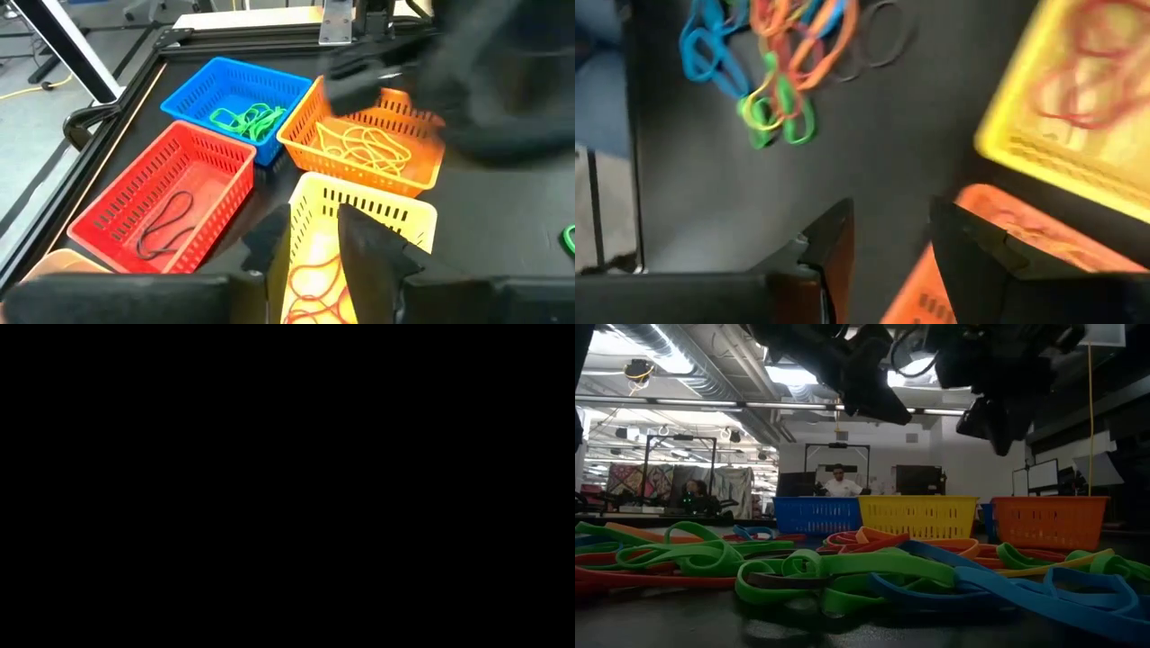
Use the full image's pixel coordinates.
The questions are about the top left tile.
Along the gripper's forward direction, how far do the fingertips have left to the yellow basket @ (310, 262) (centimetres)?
12.3cm
